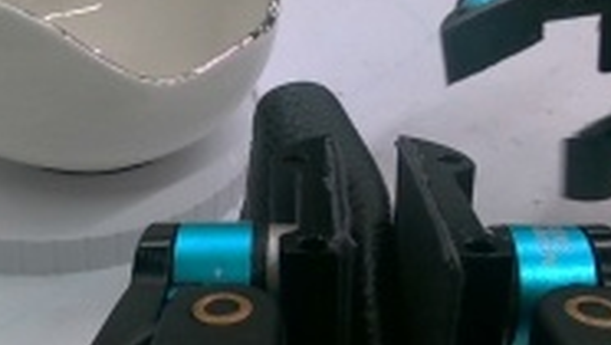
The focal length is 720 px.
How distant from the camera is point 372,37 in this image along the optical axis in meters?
0.403

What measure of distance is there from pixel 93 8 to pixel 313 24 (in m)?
0.149

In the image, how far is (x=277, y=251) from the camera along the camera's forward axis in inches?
3.34

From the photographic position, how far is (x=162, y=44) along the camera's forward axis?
0.284 m

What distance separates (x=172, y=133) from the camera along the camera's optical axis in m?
0.226

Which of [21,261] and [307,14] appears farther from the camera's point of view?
[307,14]

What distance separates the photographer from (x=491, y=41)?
0.819 feet

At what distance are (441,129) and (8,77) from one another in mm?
208

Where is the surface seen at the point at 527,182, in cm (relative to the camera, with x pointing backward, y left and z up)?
(-32.3, -10.0, -0.5)

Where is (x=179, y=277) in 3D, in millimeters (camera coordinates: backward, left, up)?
(-86, 15, -13)

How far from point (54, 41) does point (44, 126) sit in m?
0.032

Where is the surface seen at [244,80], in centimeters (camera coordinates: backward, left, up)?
(-23.7, 2.0, 3.0)

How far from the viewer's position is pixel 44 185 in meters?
0.245

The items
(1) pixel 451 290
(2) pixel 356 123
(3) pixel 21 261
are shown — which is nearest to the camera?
(1) pixel 451 290

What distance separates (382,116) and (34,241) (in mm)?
176

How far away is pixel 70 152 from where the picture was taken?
0.727 feet

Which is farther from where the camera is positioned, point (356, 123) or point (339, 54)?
point (339, 54)

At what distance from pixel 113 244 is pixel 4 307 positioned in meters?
0.039

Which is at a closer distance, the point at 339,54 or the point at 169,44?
the point at 169,44

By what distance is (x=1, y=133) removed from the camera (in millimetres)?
214

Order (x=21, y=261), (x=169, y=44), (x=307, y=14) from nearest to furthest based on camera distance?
(x=21, y=261) → (x=169, y=44) → (x=307, y=14)

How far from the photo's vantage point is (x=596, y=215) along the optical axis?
12.36 inches

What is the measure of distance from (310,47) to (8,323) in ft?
0.726
